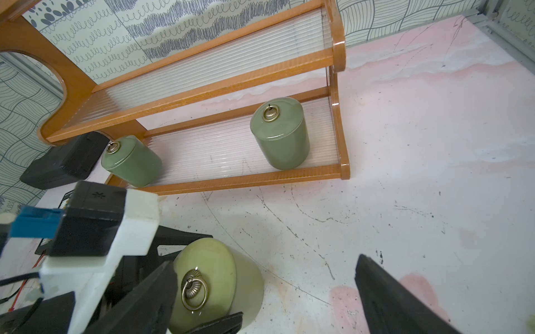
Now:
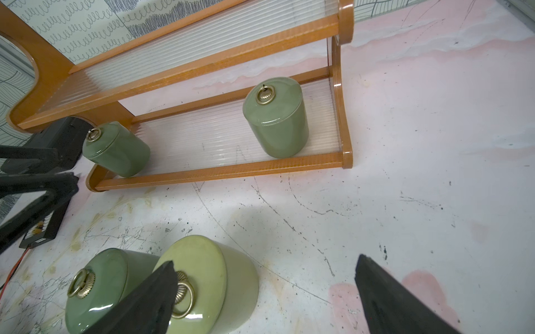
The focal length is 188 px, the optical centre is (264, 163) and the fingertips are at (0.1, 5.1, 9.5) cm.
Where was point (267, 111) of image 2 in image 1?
[272, 127]
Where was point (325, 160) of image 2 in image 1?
[325, 172]
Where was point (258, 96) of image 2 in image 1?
[264, 115]
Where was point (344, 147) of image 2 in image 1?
[342, 160]
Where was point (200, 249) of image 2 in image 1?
[212, 250]
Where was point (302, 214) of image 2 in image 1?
[304, 222]
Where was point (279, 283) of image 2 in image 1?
[283, 287]
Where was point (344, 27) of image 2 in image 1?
[338, 59]
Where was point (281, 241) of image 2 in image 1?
[284, 247]
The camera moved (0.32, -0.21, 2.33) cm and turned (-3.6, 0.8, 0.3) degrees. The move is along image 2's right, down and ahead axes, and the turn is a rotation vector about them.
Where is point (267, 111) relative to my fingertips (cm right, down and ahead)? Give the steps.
Match in image 1: (272, 127)
Lens distortion: small
Corrected for the turn = (272, 127) rotated by (3.6, -0.8, -0.3) degrees = (269, 115)
Parallax in y = 115 - 111 = 4 px, too small to triangulate
Estimated depth ≈ 21.1 cm
Right of the camera ≈ 0.3 cm
Down from the camera ≈ -5.4 cm
From the fingertips = (right, down, depth) - fingertips = (0.3, -5.4, 21.1) - (0.1, 5.1, 9.5) = (0.2, -10.5, 11.6) cm
Between the fingers? no
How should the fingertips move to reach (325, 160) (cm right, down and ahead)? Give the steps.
Match in image 1: (325, 172)
Lens distortion: small
Corrected for the turn = (325, 172) rotated by (3.6, -0.8, -0.3) degrees = (322, 160)
Parallax in x = 322 - 325 = -3 px, too small to triangulate
Estimated depth ≈ 24.3 cm
Right of the camera = (x - centre x) × depth / focal length = (325 - 264) × 24.3 / 188 = 7.9 cm
Down from the camera = (y - centre y) × depth / focal length = (160 - 163) × 24.3 / 188 = -0.4 cm
From the fingertips = (right, down, depth) - fingertips = (7.9, -0.4, 24.3) - (0.1, 5.1, 9.5) = (7.8, -5.5, 14.8) cm
Between the fingers? no
